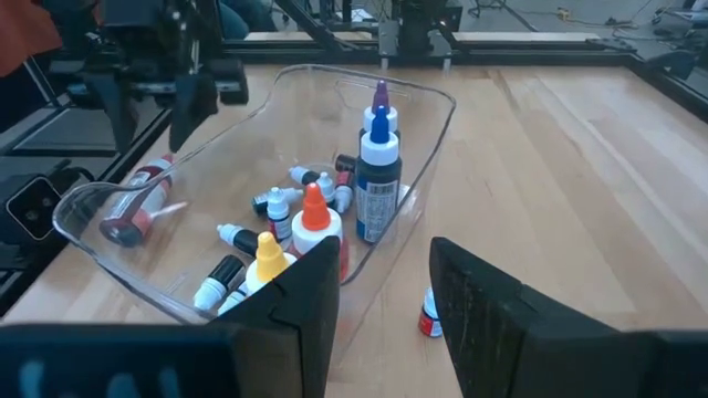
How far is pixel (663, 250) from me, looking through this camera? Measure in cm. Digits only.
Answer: 29.9
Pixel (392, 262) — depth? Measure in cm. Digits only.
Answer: 29.1
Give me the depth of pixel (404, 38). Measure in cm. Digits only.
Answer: 60.8
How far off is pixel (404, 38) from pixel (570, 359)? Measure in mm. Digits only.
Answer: 634
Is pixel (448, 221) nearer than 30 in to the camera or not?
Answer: Yes.
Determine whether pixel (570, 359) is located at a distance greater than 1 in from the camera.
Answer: Yes.
